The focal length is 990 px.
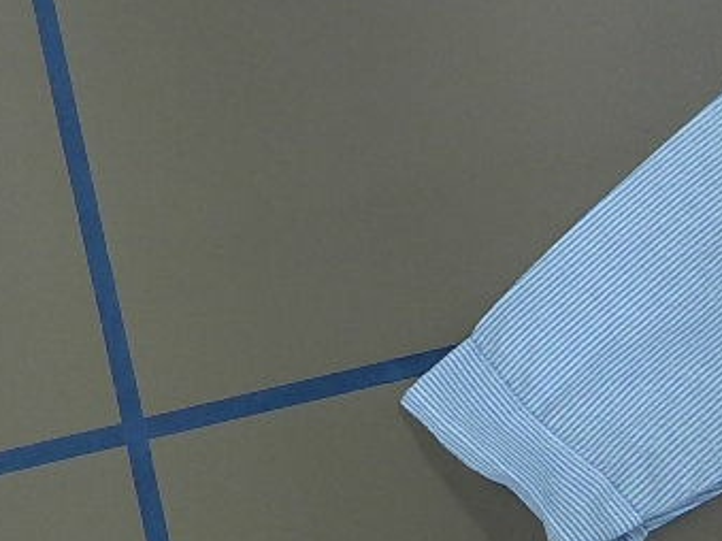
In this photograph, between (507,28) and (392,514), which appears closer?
(392,514)

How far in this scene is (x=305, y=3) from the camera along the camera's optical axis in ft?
1.52

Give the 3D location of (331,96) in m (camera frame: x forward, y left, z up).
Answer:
(0.457, 0.014, 0.080)

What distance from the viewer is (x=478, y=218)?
452 mm

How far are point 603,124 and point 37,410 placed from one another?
286 millimetres

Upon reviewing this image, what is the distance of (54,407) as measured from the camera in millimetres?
433

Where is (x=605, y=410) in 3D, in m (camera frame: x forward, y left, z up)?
(0.436, -0.106, -0.061)

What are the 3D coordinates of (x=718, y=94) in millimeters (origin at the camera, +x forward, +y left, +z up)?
(465, -162, 80)

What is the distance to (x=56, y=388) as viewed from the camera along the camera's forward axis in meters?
0.43

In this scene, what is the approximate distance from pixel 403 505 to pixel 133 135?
207 millimetres

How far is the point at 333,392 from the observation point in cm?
43.9

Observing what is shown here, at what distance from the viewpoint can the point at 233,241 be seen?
446 millimetres

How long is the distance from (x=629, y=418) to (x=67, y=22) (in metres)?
0.31

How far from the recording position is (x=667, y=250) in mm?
448

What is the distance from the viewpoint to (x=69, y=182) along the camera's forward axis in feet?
1.47

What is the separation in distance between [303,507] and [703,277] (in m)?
0.20

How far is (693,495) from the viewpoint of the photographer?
1.412 ft

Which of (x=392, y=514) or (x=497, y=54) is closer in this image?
(x=392, y=514)

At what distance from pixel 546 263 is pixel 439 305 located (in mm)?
50

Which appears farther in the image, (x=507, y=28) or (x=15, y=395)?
(x=507, y=28)

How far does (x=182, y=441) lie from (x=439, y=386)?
0.12 meters
